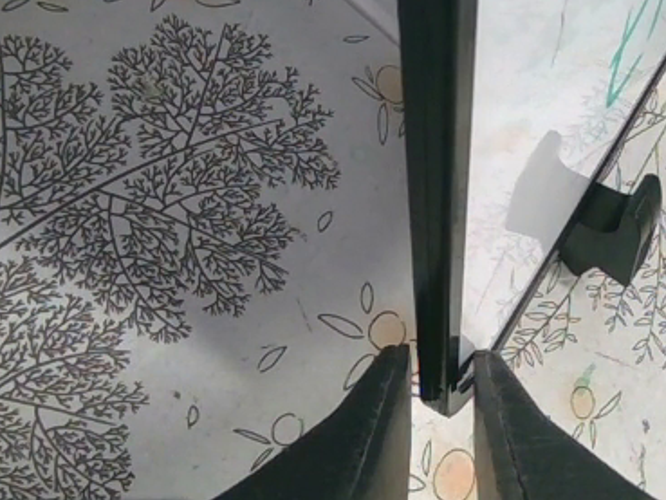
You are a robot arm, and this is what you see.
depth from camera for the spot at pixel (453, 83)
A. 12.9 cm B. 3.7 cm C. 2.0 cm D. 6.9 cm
D.
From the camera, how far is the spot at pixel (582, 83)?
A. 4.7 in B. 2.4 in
A.
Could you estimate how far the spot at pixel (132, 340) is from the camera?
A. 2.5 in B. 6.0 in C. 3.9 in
B.
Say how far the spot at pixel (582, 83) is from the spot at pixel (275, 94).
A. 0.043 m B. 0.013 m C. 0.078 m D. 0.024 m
C.
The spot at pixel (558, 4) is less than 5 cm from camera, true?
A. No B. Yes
A.
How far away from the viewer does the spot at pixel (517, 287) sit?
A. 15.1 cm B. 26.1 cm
A.
